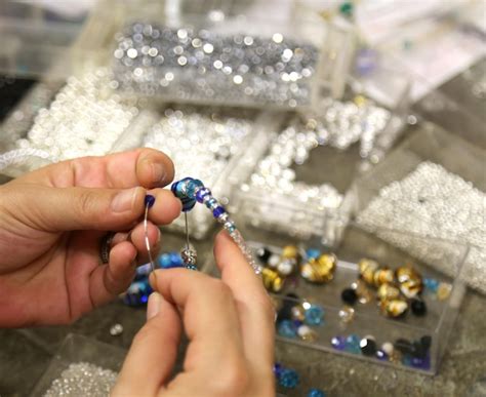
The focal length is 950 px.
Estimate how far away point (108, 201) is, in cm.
37.4
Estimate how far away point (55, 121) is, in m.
0.56
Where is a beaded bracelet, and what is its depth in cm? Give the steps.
Location: (189, 201)
Endpoints: (147, 195), (260, 266)
Size in the image = √((260 - 147)² + (266 - 195)²) = 133 px
Physical size ≈ 5.4 cm
Depth = focal length · physical size / size in the image = 950 · 5.4 / 133 = 38.6 cm
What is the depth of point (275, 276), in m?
0.47
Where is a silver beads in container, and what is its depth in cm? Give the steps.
Location: (213, 66)
Endpoints: (113, 55), (314, 74)
Size in the image = √((314 - 113)² + (74 - 55)²) = 202 px
Physical size ≈ 11.9 cm
Depth = focal length · physical size / size in the image = 950 · 11.9 / 202 = 56.0 cm
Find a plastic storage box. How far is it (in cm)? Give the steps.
Location: (370, 310)
Endpoints: (212, 271), (458, 310)
Size in the image = √((458 - 212)² + (310 - 271)²) = 249 px
Physical size ≈ 12.1 cm
Depth = focal length · physical size / size in the image = 950 · 12.1 / 249 = 46.2 cm
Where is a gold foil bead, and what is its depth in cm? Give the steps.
Location: (319, 269)
Endpoints: (302, 276), (335, 262)
Size in the image = √((335 - 302)² + (276 - 262)²) = 36 px
Physical size ≈ 1.8 cm
Depth = focal length · physical size / size in the image = 950 · 1.8 / 36 = 47.5 cm
